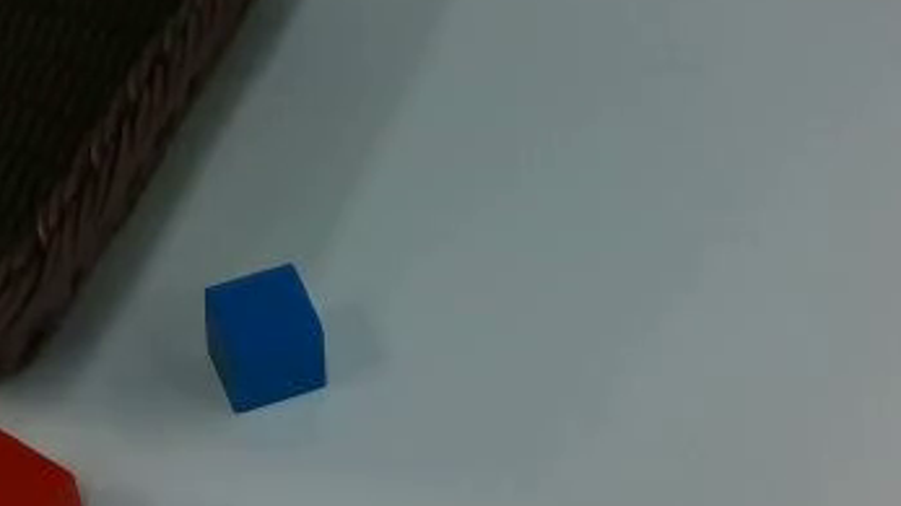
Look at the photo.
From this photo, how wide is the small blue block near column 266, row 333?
0.037 m
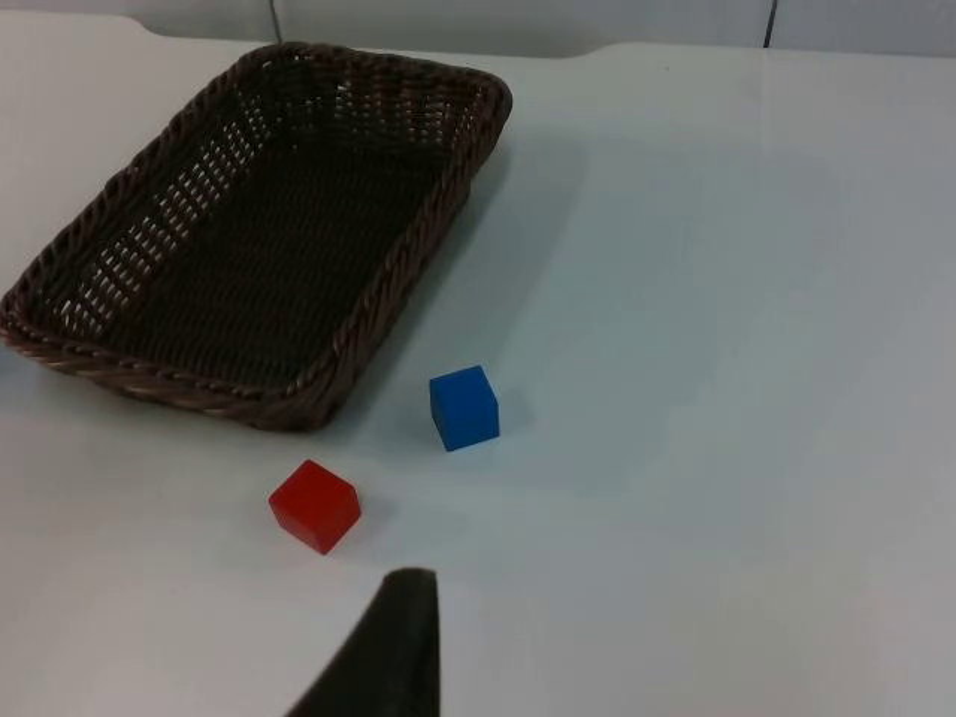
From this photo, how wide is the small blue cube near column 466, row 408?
0.037 m
